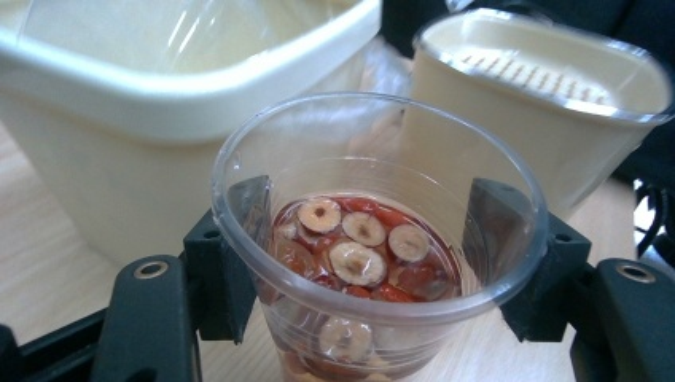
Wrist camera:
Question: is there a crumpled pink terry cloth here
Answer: No

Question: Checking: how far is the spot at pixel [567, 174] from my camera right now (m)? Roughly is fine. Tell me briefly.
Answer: About 0.19 metres.

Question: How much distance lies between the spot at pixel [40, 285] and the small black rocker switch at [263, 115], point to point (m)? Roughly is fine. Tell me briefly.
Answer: I can't tell, because I don't see any small black rocker switch.

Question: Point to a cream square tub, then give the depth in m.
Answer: [159, 88], 0.10 metres

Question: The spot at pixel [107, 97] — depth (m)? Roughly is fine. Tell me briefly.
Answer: Estimated at 0.10 metres.

